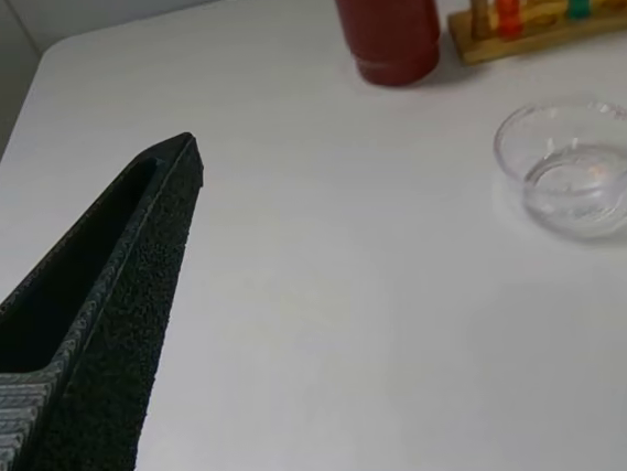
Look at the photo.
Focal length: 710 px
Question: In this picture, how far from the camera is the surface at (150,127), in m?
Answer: 0.597 m.

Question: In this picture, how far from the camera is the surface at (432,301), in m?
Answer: 0.407 m.

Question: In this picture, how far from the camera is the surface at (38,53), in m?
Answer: 0.787 m.

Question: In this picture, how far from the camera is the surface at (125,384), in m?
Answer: 0.096 m.

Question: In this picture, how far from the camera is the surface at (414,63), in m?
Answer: 0.537 m.

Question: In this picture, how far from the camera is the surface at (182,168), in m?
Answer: 0.117 m.

